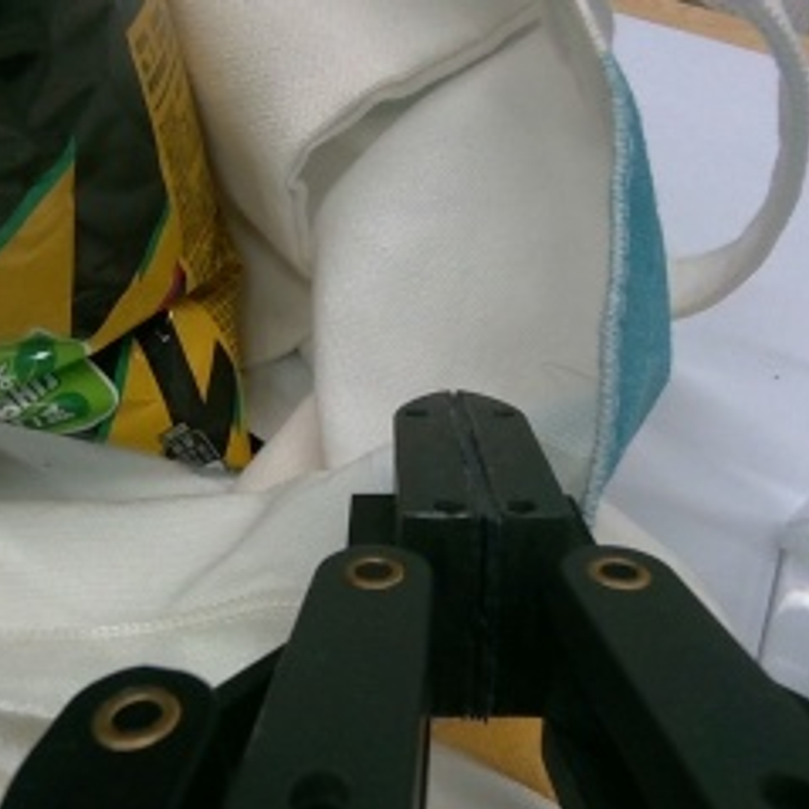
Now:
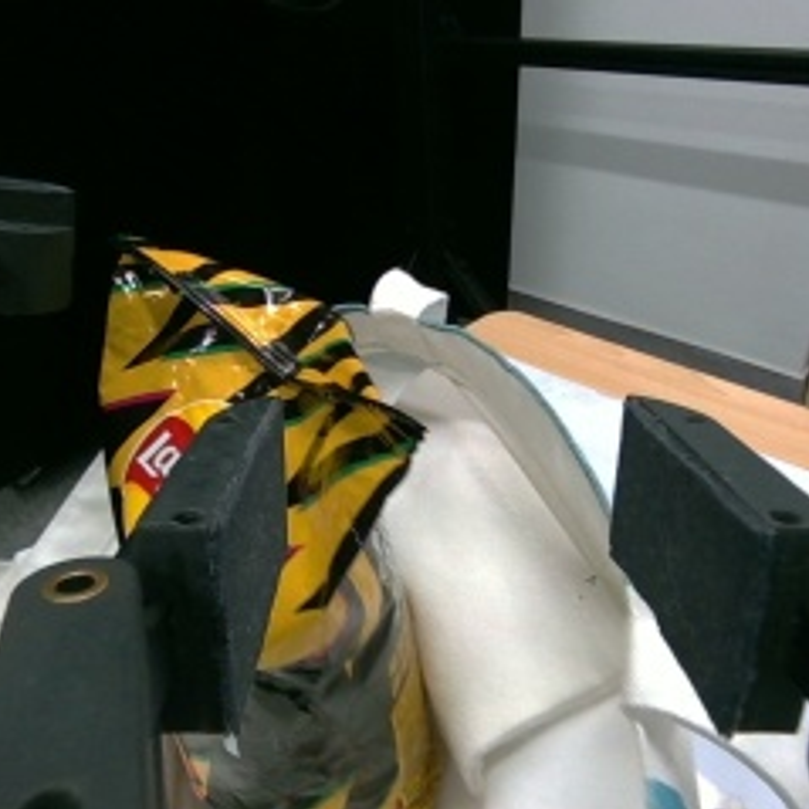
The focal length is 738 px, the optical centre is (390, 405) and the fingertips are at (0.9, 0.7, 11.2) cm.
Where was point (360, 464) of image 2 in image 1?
out of view
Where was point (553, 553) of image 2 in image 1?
out of view
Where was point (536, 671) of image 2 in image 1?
[381, 22]
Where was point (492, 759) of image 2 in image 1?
[327, 174]
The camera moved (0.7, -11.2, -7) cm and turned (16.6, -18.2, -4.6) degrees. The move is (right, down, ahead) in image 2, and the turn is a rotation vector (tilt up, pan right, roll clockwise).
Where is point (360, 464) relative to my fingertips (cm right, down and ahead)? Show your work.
Same point in image 1: out of view, so can't triangulate
Depth ≈ 17.6 cm
Right of the camera = (x - centre x) × depth / focal length = (360 - 390) × 17.6 / 738 = -0.7 cm
Down from the camera = (y - centre y) × depth / focal length = (464 - 405) × 17.6 / 738 = 1.4 cm
From the fingertips = (right, down, depth) - fingertips = (-0.7, 1.4, 17.6) - (0.9, 0.7, 11.2) = (-1.6, 0.7, 6.4) cm
Between the fingers? no
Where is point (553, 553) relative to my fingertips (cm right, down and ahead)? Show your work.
Same point in image 1: out of view, so can't triangulate
Depth ≈ 23.7 cm
Right of the camera = (x - centre x) × depth / focal length = (553 - 390) × 23.7 / 738 = 5.2 cm
Down from the camera = (y - centre y) × depth / focal length = (553 - 405) × 23.7 / 738 = 4.8 cm
From the fingertips = (right, down, depth) - fingertips = (5.2, 4.8, 23.7) - (0.9, 0.7, 11.2) = (4.3, 4.1, 12.5) cm
Between the fingers? no
